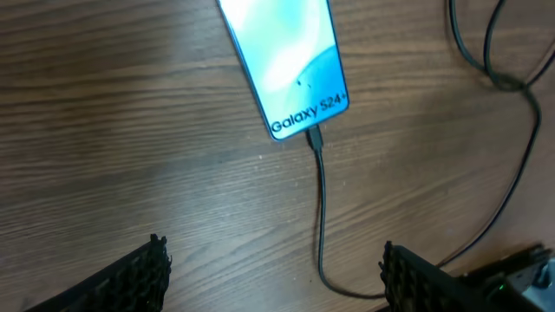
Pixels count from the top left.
Aiming the tool tip at the phone at x=282, y=31 without moving forward requires 0.003 m right and 0.064 m up.
The axial distance from the jaws to the phone at x=282, y=31 is 0.150 m.
